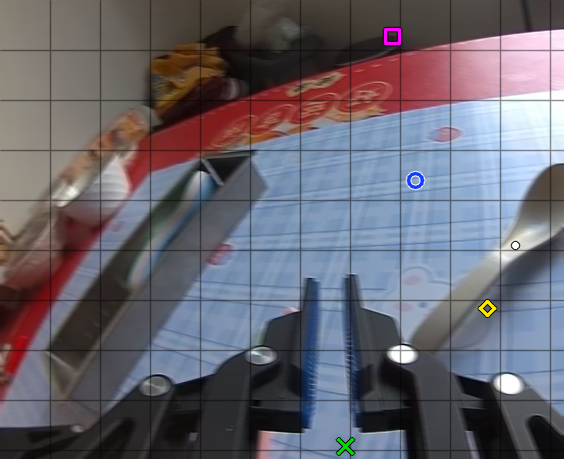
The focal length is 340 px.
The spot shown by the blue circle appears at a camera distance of 242 mm.
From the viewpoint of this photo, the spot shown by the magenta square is 976 mm away.
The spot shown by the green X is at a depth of 137 mm.
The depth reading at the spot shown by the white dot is 145 mm.
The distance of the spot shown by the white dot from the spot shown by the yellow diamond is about 36 mm.
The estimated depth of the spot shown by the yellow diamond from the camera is 148 mm.
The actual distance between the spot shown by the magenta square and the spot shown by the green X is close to 1181 mm.
